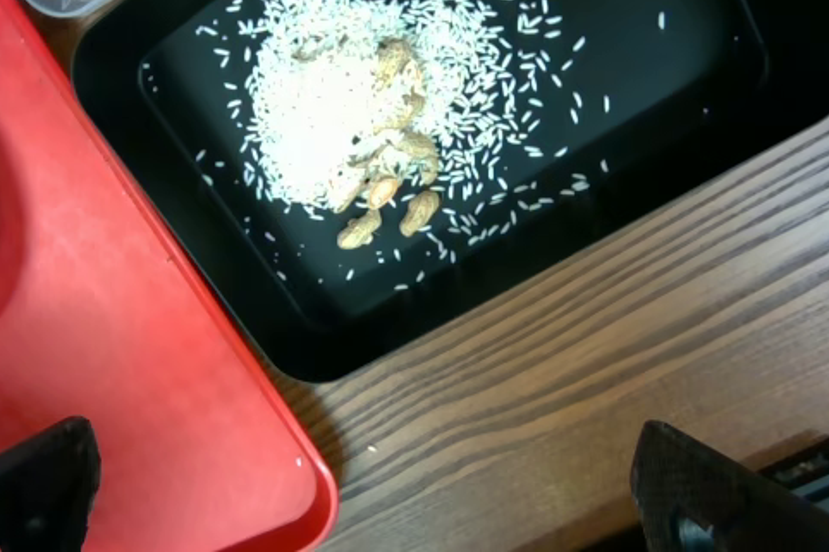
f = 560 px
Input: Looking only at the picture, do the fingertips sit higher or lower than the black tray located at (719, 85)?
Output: lower
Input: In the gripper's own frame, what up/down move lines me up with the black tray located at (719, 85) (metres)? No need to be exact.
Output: 0.03 meters up
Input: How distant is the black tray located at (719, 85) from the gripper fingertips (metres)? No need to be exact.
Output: 0.24 meters
